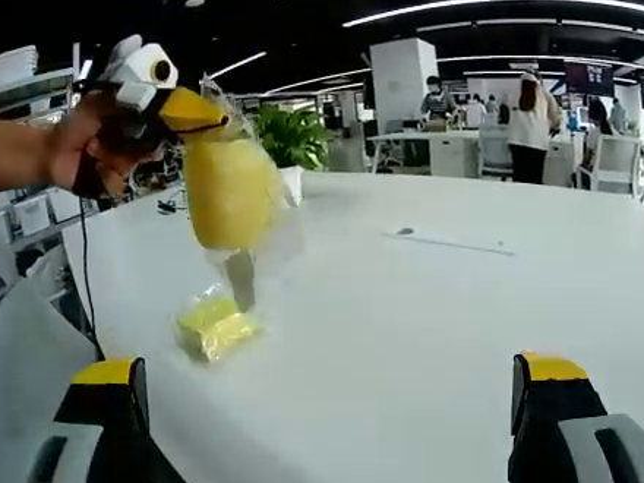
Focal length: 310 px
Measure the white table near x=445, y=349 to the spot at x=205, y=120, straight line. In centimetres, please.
33.0
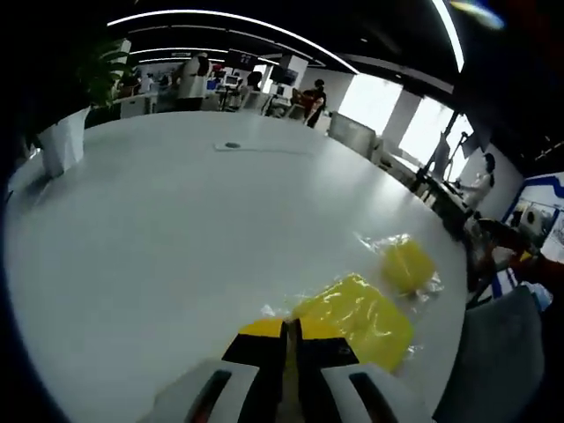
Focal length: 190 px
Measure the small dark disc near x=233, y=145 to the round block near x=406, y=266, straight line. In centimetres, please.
42.6
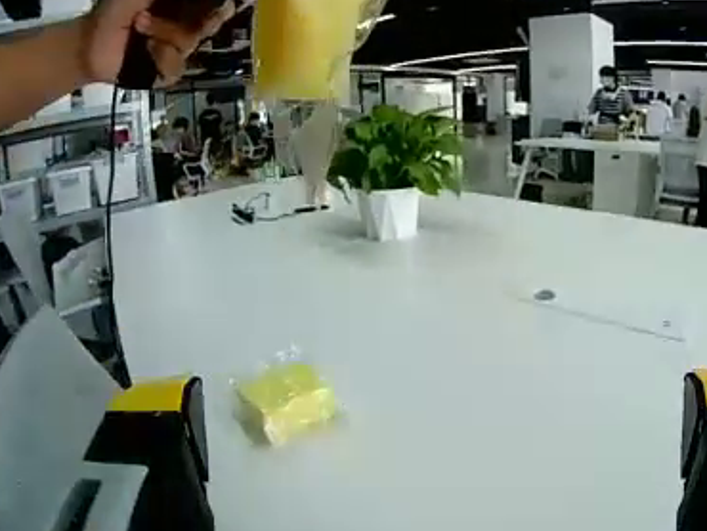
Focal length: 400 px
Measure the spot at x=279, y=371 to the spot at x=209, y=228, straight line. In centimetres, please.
91.4
